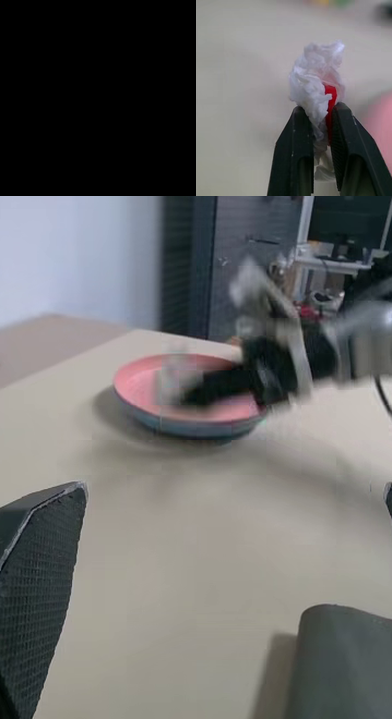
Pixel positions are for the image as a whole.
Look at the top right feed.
<question>Less than 3 cm from the camera: is that where the crumpled white-and-red wad at (315, 81) is?</question>
<answer>Nope</answer>
<question>How much distance separates the camera from the surface at (389, 106) in cm? A rough figure will do. Number only.</question>
<answer>16</answer>
<question>how far is it the surface at (315, 116) to the surface at (389, 106)
In cm, please. A rough figure will do. Number only.</question>
<answer>12</answer>
<question>What is the distance between the surface at (359, 132) and the crumpled white-and-red wad at (315, 81), measured point to point in cm? A rough figure will do. Number only.</question>
<answer>3</answer>
<question>Measure how far the surface at (299, 87) and the surface at (317, 164) are from each other. In cm, please. A rough figure will do. Number only.</question>
<answer>4</answer>
<question>Are the camera and the surface at (317, 164) separated by more than 4 cm?</question>
<answer>Yep</answer>
<question>Range to the surface at (341, 126) in cm? A rough figure will do. Number only.</question>
<answer>7</answer>
<question>Need depth of the surface at (299, 87) from the camera. In cm, please. A rough figure will do. Number only.</question>
<answer>8</answer>
